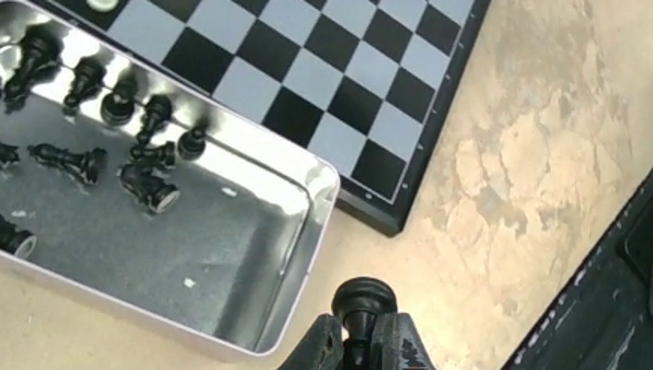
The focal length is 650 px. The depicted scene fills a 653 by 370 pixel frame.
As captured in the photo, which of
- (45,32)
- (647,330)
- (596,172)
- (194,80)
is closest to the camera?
(45,32)

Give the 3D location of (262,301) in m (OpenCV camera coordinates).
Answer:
(-0.036, 0.068, 0.377)

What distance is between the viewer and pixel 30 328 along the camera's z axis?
33.1cm

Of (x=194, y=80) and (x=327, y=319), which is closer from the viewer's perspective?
(x=327, y=319)

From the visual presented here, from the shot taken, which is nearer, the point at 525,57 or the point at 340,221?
the point at 340,221

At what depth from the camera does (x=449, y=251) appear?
437 millimetres

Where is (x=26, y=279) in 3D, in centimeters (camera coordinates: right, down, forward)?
(-14.6, 4.7, 33.5)

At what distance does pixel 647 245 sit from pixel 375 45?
0.276m

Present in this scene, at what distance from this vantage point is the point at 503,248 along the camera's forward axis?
45.5cm

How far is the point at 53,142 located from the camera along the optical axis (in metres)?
0.359

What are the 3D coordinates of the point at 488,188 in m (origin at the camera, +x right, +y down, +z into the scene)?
(0.120, 0.003, 0.467)

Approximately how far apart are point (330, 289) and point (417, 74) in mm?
163

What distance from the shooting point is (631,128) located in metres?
0.549

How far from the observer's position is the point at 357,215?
41.3 centimetres

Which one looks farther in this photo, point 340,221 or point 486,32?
point 486,32

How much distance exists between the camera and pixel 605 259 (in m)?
0.486

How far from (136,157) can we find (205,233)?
5.6 centimetres

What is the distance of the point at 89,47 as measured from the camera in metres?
0.345

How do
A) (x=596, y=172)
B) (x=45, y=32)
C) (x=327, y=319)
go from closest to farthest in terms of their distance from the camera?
(x=327, y=319) → (x=45, y=32) → (x=596, y=172)

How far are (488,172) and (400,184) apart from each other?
0.089 metres

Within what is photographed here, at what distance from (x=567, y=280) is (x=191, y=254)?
10.95 inches

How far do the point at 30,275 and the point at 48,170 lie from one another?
2.31 inches

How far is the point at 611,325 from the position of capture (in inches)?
18.34
